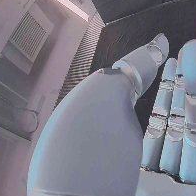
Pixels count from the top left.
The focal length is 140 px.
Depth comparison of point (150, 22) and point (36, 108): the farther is point (36, 108).
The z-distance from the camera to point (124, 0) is 4.0 feet.
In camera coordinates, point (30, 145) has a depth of 4.9 feet.
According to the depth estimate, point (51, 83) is 5.8 feet from the camera.
